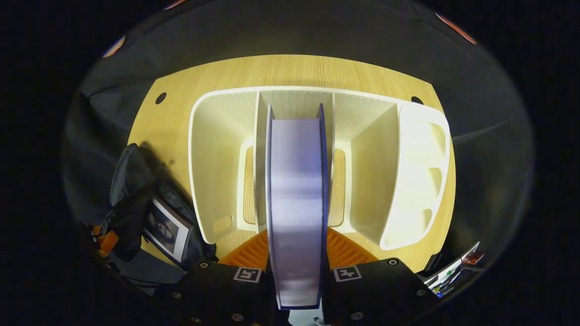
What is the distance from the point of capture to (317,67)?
1.167 feet

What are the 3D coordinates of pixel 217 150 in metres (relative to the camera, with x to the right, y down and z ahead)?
(-0.114, -0.022, 0.231)

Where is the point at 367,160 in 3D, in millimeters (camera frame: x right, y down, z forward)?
(125, -4, 236)

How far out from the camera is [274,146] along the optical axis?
97mm

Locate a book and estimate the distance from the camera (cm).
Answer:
[297,199], 9.2 cm

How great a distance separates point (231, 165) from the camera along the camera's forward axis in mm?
287

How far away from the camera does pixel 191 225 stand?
10.94 inches

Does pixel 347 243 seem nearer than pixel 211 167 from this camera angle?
Yes

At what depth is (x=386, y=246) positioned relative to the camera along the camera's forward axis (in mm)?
161

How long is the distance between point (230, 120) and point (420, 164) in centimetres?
27.7

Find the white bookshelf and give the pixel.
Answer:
[411,170]

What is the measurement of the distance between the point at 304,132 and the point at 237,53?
44.6 centimetres

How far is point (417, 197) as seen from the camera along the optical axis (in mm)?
154

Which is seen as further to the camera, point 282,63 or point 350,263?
point 282,63

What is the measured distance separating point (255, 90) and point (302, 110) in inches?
2.76

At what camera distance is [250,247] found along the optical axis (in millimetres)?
101

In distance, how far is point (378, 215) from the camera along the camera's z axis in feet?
0.589

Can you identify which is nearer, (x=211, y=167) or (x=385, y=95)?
(x=211, y=167)

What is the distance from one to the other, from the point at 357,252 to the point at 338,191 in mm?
223
